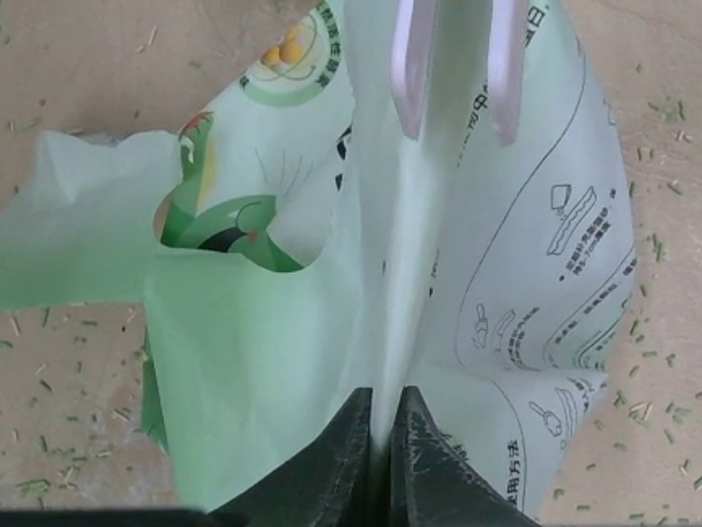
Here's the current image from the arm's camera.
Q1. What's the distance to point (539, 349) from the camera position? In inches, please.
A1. approx. 8.5 in

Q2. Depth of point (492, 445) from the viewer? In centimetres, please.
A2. approx. 16.3 cm

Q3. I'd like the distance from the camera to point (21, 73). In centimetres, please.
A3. approx. 32.7 cm

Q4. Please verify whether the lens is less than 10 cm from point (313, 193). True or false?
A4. false

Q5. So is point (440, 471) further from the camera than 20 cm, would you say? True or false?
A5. false

